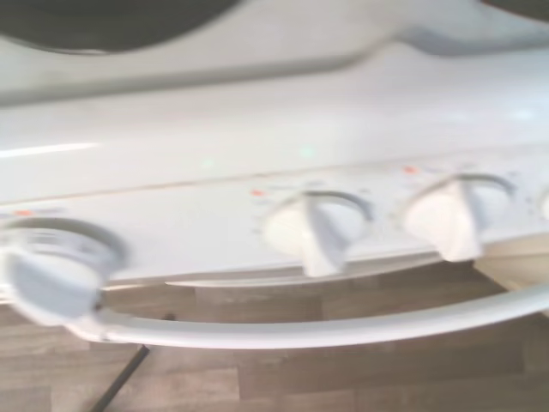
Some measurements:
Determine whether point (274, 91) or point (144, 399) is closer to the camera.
Point (274, 91).

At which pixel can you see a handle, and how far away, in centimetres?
(327, 325), 34.2 cm

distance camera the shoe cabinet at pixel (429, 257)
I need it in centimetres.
Not in frame.

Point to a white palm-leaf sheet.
White palm-leaf sheet not visible.

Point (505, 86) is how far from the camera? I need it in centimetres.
~20.5 cm.

